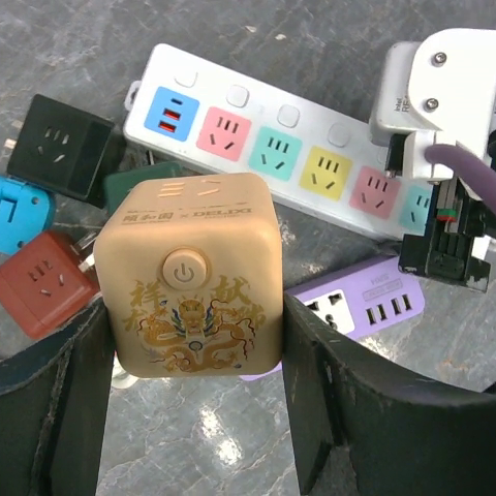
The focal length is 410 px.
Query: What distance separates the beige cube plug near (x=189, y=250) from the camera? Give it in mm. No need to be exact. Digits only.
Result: 116
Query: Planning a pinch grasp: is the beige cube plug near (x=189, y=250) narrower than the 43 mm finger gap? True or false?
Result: False.
